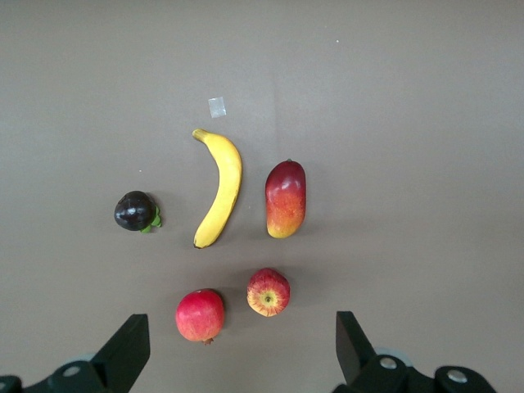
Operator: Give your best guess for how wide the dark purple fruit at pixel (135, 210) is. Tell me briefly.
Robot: 57 mm
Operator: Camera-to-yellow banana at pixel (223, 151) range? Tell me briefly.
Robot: The depth is 487 mm.
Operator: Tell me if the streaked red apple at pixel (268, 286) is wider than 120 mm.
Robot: no
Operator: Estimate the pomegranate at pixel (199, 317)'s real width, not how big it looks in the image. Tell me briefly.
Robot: roughly 75 mm
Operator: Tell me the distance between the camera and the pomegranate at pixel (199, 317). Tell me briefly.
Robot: Around 483 mm.
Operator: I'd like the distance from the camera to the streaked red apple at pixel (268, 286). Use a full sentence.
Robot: The camera is 483 mm from the streaked red apple at pixel (268, 286).
